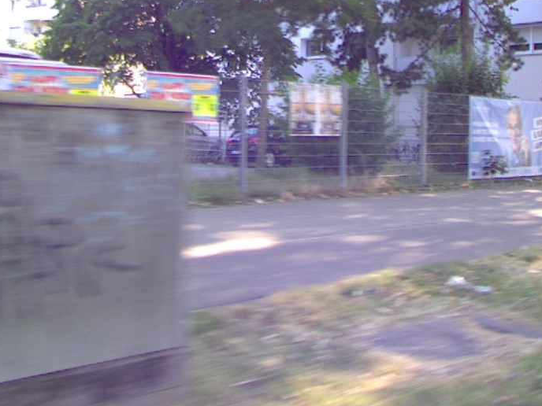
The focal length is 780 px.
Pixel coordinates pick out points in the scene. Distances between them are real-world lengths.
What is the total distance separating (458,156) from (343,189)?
737cm

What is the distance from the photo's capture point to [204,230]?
8.83 meters

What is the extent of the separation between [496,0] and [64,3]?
58.9 feet

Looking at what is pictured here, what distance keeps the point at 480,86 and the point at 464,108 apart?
0.66m

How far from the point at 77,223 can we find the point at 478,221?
17.3 ft

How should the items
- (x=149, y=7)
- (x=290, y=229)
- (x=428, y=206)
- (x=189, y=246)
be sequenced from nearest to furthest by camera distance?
1. (x=189, y=246)
2. (x=290, y=229)
3. (x=428, y=206)
4. (x=149, y=7)

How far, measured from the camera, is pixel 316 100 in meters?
13.5

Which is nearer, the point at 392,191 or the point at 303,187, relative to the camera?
the point at 303,187

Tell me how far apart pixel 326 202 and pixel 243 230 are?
337 centimetres

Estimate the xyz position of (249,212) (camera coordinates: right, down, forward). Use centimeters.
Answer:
(-30, 12, 1057)

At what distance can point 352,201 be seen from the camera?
12481mm

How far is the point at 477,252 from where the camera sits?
805cm

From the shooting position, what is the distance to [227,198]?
11953 millimetres

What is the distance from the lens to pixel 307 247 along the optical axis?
7.96 metres

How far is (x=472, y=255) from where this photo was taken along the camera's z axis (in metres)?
7.75

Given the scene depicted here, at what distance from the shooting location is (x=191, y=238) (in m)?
8.30

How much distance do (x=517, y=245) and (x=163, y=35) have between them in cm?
2972

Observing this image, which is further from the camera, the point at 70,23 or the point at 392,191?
the point at 70,23

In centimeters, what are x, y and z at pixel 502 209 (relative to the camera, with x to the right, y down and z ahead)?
(349, 7, 1224)

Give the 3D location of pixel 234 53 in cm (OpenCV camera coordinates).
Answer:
(-171, -670, 3587)

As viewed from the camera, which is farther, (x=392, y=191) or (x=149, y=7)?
(x=149, y=7)

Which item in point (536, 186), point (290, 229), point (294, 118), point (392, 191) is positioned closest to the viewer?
point (290, 229)

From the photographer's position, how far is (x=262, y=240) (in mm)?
8409
